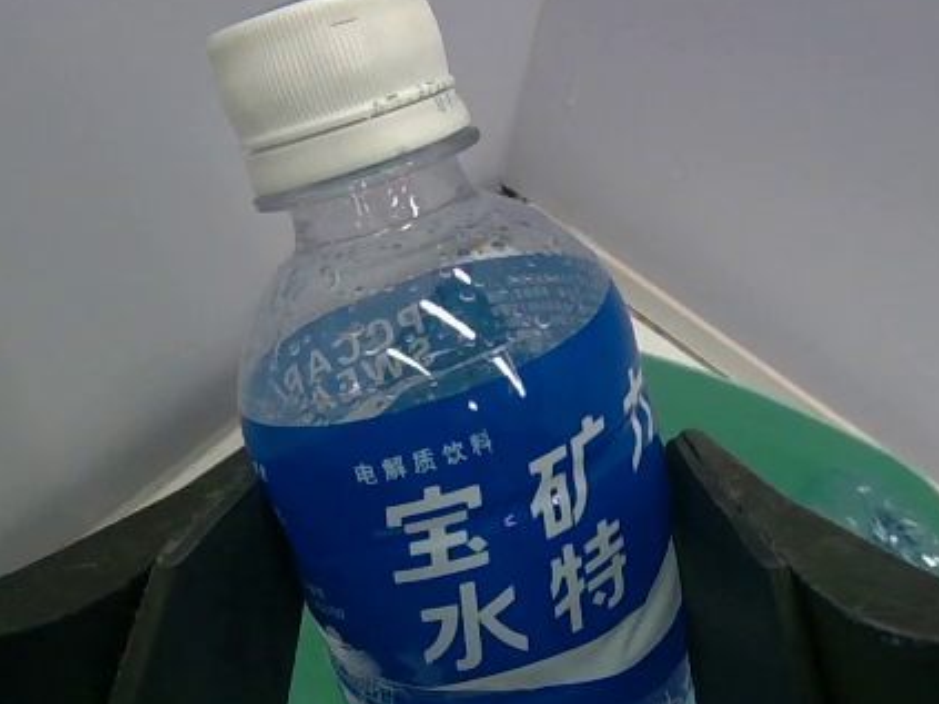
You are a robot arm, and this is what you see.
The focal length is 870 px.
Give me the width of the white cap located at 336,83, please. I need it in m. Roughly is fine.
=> 0.02 meters
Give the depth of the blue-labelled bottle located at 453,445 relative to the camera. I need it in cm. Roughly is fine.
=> 10 centimeters
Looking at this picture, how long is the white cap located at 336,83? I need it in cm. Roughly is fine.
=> 3 centimeters
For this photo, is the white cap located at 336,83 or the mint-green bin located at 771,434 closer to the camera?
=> the white cap
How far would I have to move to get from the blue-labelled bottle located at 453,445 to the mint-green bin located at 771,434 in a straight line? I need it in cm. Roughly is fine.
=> 22 centimeters
